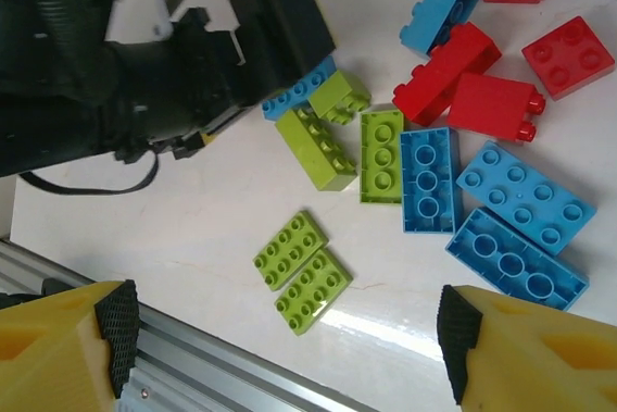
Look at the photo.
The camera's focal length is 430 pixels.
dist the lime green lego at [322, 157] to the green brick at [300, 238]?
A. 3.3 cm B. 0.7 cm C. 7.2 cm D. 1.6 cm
C

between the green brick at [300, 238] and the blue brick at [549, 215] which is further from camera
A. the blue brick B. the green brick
B

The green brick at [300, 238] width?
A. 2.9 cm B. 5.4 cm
A

